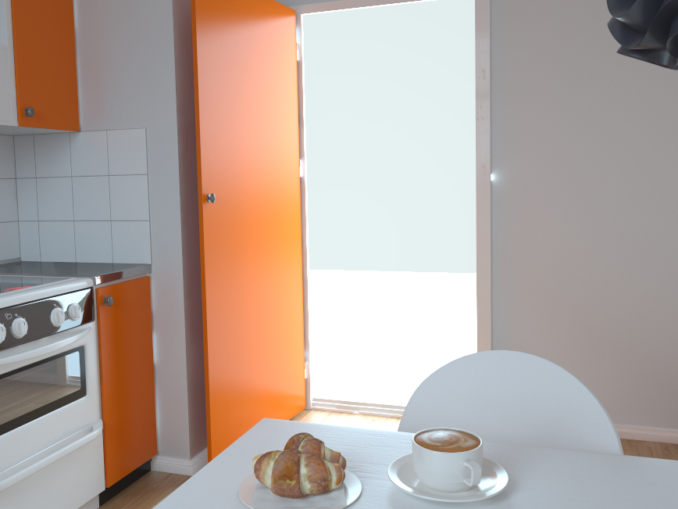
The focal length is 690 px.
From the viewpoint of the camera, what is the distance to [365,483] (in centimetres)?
96

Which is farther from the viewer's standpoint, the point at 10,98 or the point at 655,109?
the point at 655,109

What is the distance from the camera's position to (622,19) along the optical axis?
732 mm

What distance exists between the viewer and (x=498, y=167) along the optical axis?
3.23 m

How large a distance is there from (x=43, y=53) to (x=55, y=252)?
2.75 ft

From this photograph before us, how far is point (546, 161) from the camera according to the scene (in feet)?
10.4

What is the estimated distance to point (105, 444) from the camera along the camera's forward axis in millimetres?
2537

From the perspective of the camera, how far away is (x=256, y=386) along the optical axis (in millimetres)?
3117

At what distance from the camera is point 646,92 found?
301 centimetres

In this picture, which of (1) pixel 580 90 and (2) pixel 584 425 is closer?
(2) pixel 584 425

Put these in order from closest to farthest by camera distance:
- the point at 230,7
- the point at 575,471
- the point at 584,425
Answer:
the point at 575,471 → the point at 584,425 → the point at 230,7

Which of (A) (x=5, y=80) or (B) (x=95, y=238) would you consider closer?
(A) (x=5, y=80)

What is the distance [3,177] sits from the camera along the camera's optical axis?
2.89m

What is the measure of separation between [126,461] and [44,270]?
2.65ft

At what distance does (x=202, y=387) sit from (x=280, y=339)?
52 centimetres

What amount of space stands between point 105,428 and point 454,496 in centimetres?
194

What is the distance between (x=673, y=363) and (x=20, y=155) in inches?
117

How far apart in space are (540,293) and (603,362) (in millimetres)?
408

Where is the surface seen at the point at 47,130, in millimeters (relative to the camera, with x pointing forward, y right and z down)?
(2710, -1167, -496)

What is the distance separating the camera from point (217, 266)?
9.16 ft

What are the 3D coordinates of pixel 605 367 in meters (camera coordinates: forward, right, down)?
(3.19, 1.20, 0.51)

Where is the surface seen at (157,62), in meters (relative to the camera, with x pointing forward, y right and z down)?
(2.69, -0.72, -0.76)

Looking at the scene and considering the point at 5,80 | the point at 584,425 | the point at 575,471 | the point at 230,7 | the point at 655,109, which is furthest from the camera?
the point at 655,109
